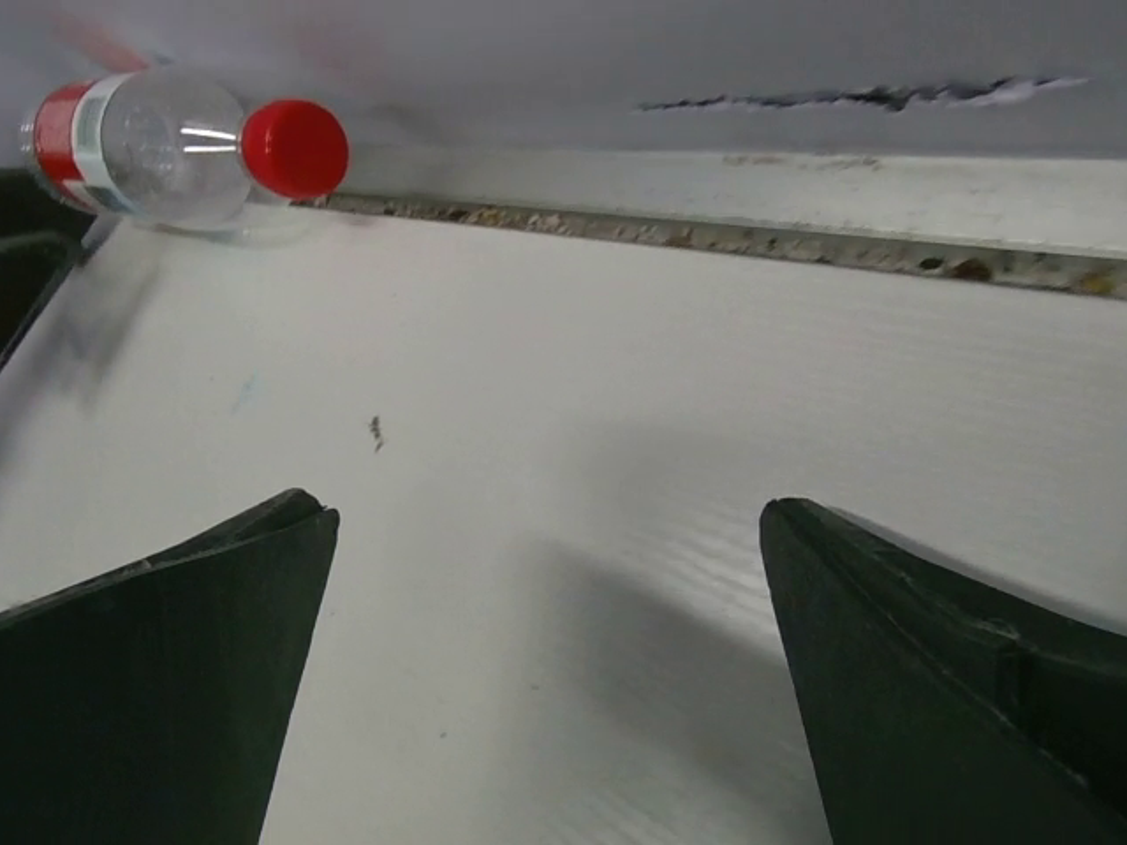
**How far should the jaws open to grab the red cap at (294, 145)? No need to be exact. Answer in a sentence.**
In reality, the red cap at (294, 145) is 3 cm wide.

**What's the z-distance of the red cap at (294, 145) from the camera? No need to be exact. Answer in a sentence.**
The red cap at (294, 145) is at a depth of 26 cm.

